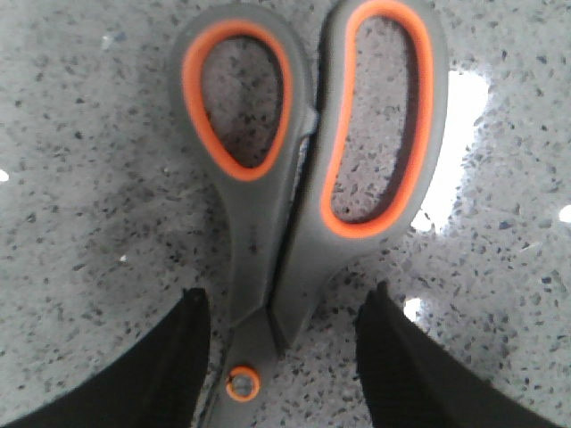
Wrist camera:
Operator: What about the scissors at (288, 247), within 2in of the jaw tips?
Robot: yes
